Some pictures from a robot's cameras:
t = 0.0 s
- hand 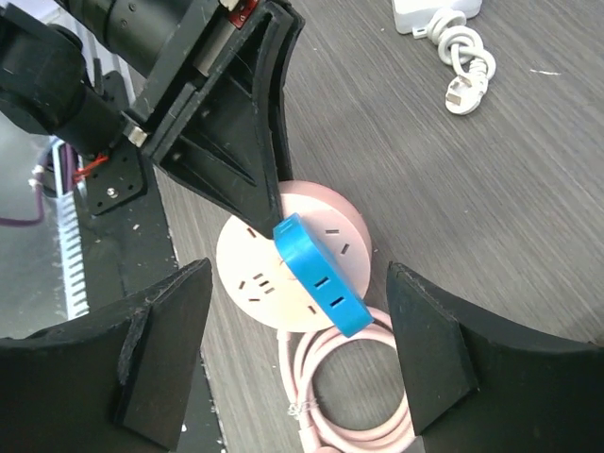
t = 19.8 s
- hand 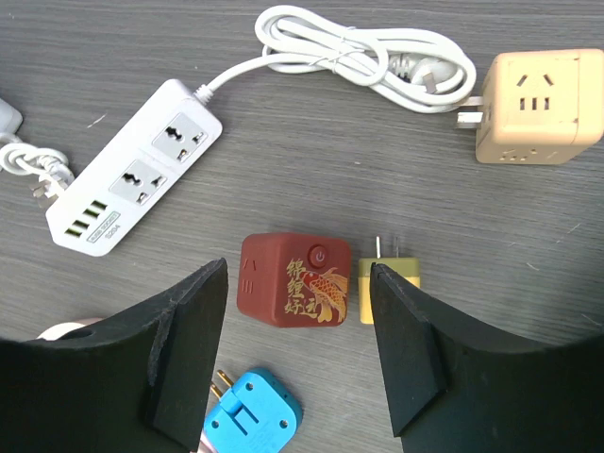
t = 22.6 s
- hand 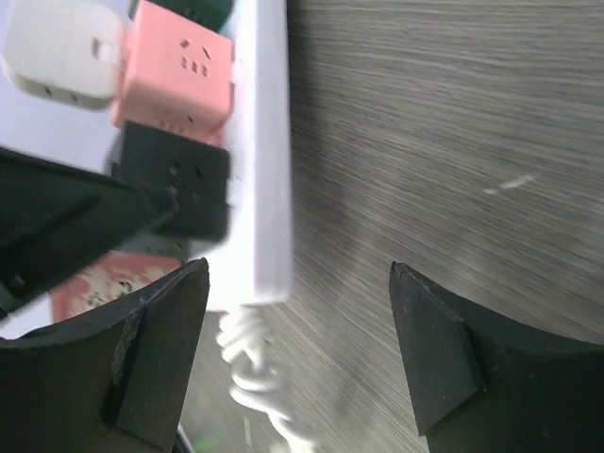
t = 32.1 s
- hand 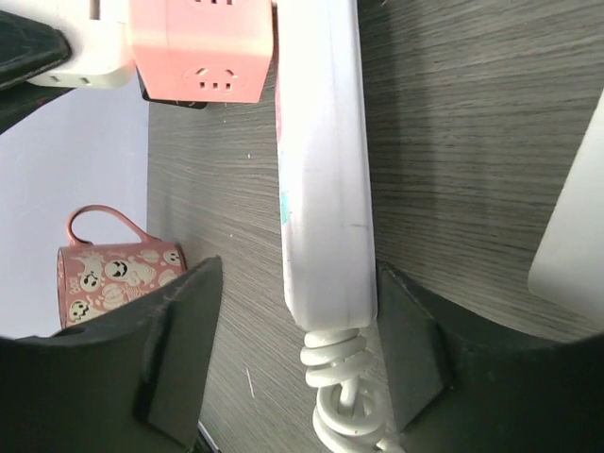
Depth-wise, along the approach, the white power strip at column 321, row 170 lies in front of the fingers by 2.1cm.
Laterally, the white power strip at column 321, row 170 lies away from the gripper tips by 0.9cm right.
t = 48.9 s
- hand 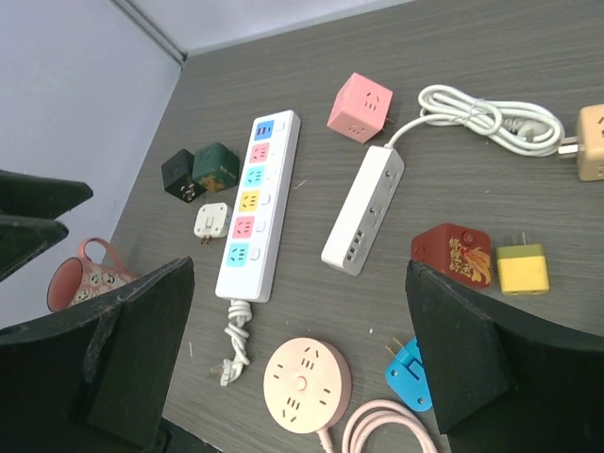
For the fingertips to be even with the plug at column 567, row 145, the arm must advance 21.9cm.
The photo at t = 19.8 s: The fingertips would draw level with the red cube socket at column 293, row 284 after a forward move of 3.1cm.
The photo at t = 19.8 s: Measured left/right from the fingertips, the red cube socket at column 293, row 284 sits 0.3cm left.
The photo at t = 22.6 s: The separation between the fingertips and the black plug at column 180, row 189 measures 8.4cm.
